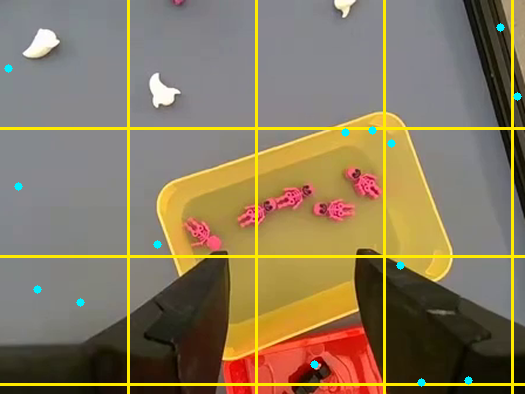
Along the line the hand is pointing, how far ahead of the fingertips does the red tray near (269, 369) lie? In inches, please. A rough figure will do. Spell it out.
Six inches
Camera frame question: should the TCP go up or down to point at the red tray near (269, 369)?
Down
